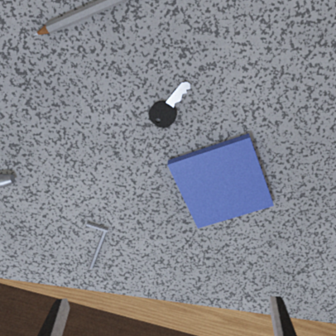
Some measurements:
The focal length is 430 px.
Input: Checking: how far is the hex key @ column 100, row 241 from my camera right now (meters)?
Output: 0.403 m
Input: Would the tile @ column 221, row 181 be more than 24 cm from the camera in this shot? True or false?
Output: True
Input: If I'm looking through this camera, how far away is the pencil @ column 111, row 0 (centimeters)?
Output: 29.0 cm
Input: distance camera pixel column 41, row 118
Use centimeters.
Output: 34.7 cm
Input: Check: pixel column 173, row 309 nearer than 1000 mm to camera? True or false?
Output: True
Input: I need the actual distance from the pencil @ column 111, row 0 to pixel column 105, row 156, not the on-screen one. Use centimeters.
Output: 12.6 cm
